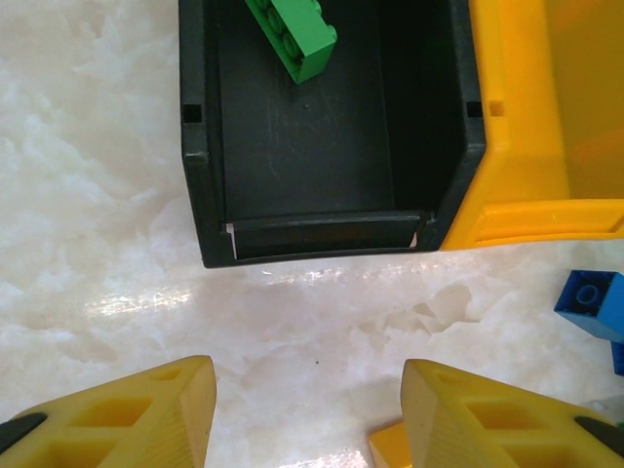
The scene depth at the black bin at (x=201, y=175) is 0.144 meters.
The scene depth at point (x=72, y=74) is 0.208 meters.
The scene depth at the green lego at (x=296, y=33) is 0.193 meters.
The scene depth at point (x=257, y=341) is 0.219 meters.
The scene depth at point (x=451, y=324) is 0.240 meters.
The scene depth at point (x=349, y=187) is 0.225 meters.
Of point (x=490, y=51) and point (x=394, y=167), the lower depth value goes to point (x=490, y=51).
